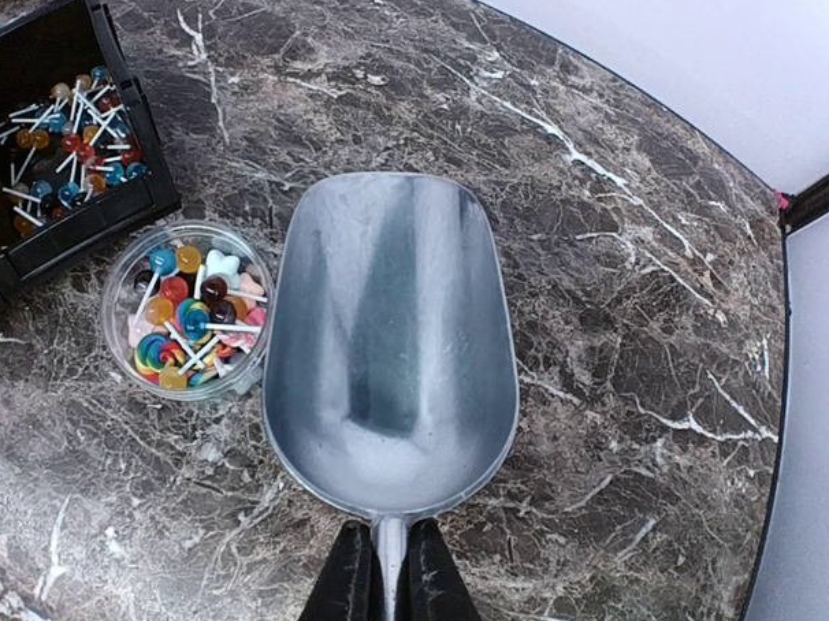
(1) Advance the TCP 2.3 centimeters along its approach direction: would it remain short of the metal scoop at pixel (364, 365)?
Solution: yes
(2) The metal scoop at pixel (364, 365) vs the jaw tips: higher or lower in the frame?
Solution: higher
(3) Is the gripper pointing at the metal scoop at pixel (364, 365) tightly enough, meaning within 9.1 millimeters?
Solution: no
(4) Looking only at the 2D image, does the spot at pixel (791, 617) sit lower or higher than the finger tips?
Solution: lower
